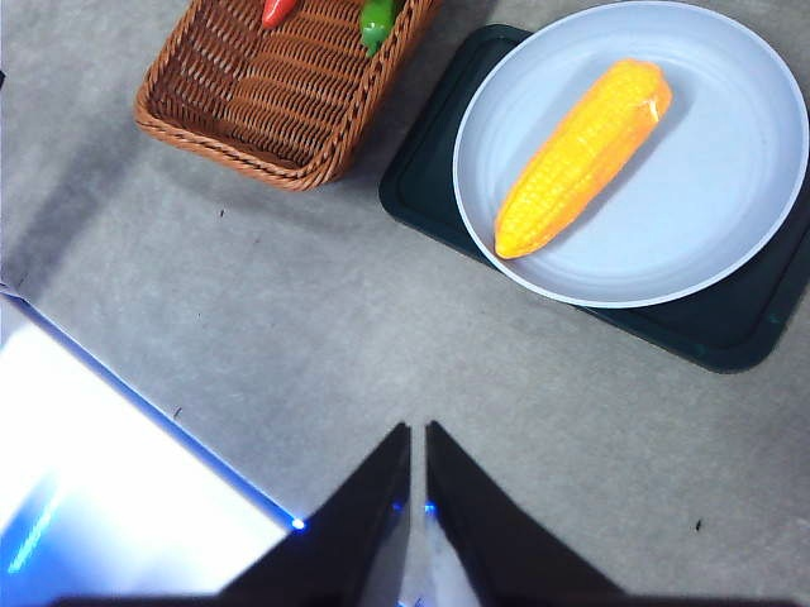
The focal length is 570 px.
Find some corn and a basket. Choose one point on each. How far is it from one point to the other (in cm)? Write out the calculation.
Corn: at (582, 157), depth ≈ 32.7 cm
Basket: at (239, 120), depth ≈ 47.0 cm
Difference across the image ≈ 24.9 cm
Depth difference = 47.0 - 32.7 = 14.3 cm
Distance = √(difference across the image² + depth difference²) = √(24.9² + 14.3²) = 28.7 cm
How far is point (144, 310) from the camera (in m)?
0.461
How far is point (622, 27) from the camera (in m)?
0.372
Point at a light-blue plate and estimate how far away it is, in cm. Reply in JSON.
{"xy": [747, 166], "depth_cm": 33.5}
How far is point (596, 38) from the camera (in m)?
0.379
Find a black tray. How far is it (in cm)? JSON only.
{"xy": [710, 335], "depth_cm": 32.1}
